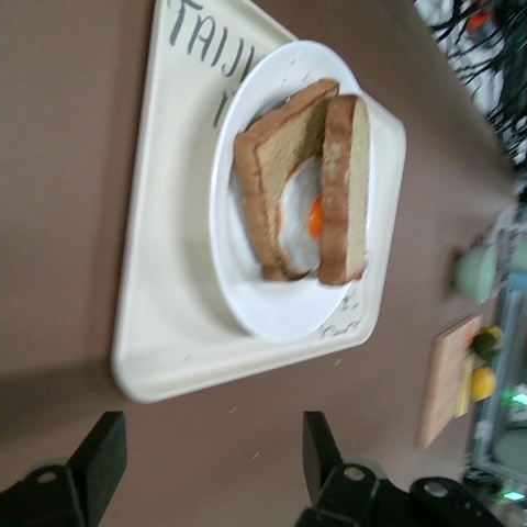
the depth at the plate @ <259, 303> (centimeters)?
35 centimeters.
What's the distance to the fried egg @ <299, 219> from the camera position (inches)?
13 inches.
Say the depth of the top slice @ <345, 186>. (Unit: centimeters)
29 centimeters.
